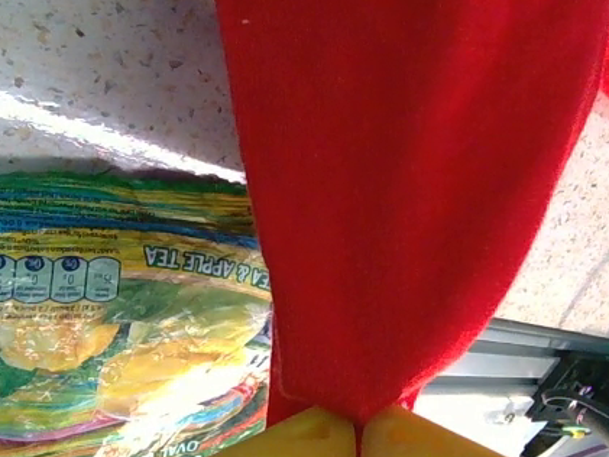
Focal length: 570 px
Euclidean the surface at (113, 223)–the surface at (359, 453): 108 millimeters.
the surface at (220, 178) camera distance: 186 millimeters.
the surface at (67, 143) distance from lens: 157 millimeters.
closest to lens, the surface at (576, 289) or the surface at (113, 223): The surface at (113, 223).
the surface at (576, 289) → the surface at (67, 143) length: 341 millimeters.
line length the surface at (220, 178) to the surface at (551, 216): 203 millimeters.
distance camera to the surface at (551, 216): 304 millimeters.
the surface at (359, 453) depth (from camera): 73 millimeters.
